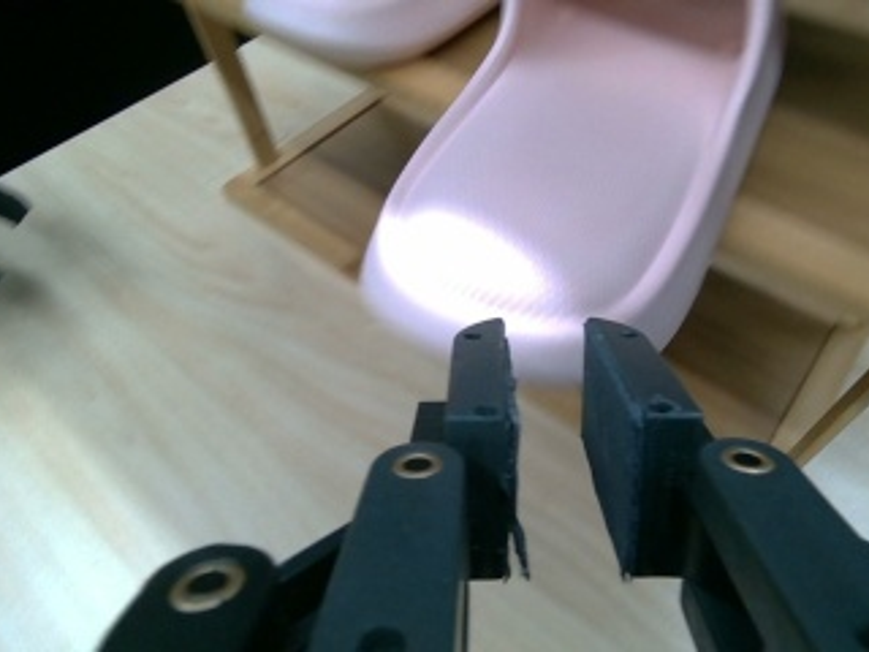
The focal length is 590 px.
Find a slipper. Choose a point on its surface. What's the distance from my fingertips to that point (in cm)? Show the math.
Where the fingertips would meet: pixel (542, 360), depth ≈ 11.2 cm
Slipper: pixel (555, 213), depth ≈ 19.4 cm
Forward = object depth − fingertip depth = 19.4 − 11.2 = 8.2 cm
Right of the fingertips ≈ 1.1 cm
Down from the fingertips ≈ -4.3 cm
Straight-line distance = √(forward² + right² + down²) = √(8.2² + 1.1² + (-4.3)²) = 9.3 cm
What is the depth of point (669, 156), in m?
0.203
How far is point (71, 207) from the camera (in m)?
0.487
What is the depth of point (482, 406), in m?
0.079
